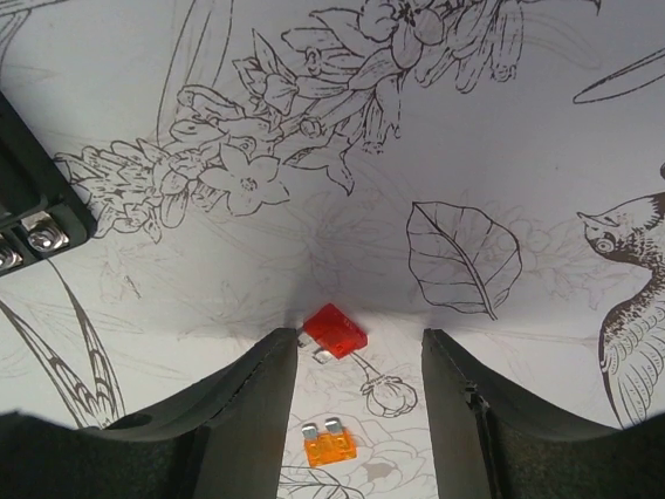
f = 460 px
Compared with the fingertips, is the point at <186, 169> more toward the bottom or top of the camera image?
The point at <186, 169> is nearer the top of the camera image than the fingertips.
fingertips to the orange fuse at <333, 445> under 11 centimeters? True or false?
True
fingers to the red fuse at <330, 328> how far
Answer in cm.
My estimate: 0.7 centimeters.
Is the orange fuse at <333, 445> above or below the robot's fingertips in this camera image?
The orange fuse at <333, 445> appears below the robot's fingertips in the camera image.
